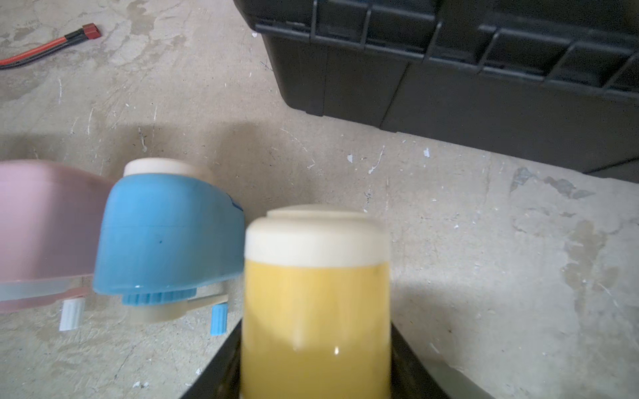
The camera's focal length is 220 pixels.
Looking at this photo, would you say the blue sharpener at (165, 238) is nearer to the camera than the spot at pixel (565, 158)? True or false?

true

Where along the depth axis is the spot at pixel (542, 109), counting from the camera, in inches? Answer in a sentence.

From the viewpoint of this photo, the spot at pixel (542, 109) is 5.5 inches away.

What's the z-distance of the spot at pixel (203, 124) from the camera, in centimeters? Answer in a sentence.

The estimated depth of the spot at pixel (203, 124) from the camera is 21.5 centimeters.

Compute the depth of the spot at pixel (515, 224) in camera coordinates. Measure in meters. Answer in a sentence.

The camera is separated from the spot at pixel (515, 224) by 0.193 meters.

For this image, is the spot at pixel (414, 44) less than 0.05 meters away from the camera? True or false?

false

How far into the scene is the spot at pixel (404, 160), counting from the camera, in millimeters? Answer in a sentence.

The range from the camera to the spot at pixel (404, 160) is 207 millimeters.

